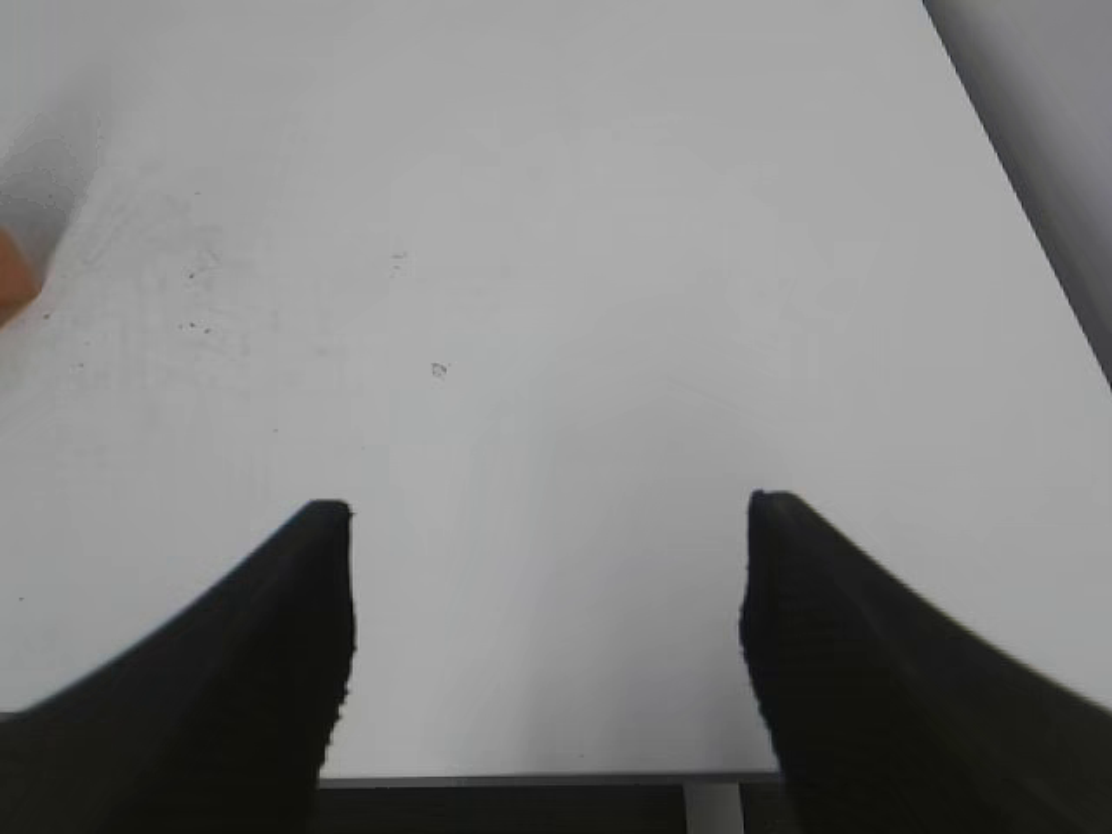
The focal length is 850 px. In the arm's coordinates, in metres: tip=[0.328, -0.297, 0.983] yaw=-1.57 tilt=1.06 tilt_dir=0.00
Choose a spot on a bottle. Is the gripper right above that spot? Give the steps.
Bottle: at (13, 273)
Spot straight below the gripper: (545, 828)
Error right in the image ~ -0.268 m
Error up in the image ~ 0.257 m
Image right, in the arm's axes = (cos(yaw), sin(yaw)) = (cos(-1.57), sin(-1.57)) = (0.001, -1.000)
Image up, in the arm's axes = (-sin(yaw), cos(yaw)) = (1.000, 0.001)
Move = error right * image right + error up * image up = -0.268 * (0.001, -1.000) + 0.257 * (1.000, 0.001) = (0.257, 0.268) m
Goal = tip + move = (0.328, -0.297) + (0.257, 0.268) = (0.585, -0.029) m
Distance to move = sqrt(0.257**2 + 0.268**2) = 0.371 m
Lined up (within 0.02 m)? 0.371 >= 0.02, so no
